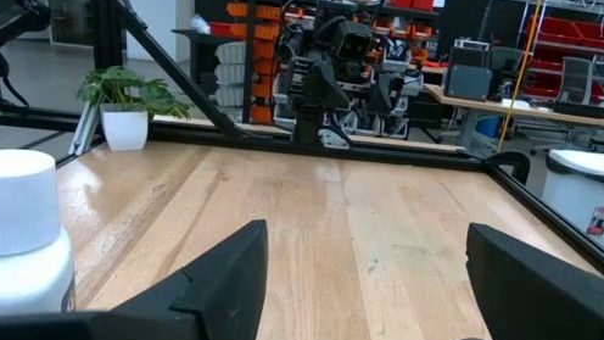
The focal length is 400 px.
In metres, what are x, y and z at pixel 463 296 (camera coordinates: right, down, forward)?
(0.164, 0.129, 0.387)

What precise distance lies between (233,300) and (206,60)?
4.773 m

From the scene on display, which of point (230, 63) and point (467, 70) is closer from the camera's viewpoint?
point (467, 70)

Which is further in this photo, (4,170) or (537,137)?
(537,137)

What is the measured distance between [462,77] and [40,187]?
2.486m

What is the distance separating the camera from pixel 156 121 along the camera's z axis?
0.783 m

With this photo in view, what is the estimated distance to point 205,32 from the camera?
4641 mm

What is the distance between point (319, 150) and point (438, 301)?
1.425ft

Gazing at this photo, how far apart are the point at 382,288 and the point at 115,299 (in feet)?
0.807

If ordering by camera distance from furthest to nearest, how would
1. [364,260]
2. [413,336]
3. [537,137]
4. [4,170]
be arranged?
[537,137] > [364,260] > [413,336] > [4,170]

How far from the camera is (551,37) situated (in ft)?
14.644

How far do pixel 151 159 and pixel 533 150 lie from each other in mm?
4453

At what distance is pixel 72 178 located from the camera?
57.3cm

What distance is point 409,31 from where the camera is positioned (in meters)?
2.309

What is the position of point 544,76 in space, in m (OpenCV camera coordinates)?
(2.862, -1.105, 4.412)

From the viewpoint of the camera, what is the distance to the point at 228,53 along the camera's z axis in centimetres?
295.9

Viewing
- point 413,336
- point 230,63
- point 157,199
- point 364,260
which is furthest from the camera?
point 230,63

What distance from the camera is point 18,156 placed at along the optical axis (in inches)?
5.49

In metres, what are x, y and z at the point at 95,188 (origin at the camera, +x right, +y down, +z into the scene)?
(-0.276, 0.025, 0.550)

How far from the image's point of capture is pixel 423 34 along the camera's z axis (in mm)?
2312

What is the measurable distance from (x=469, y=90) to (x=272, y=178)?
2053mm

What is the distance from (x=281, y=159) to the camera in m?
0.734

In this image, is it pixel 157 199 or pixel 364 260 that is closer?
pixel 364 260
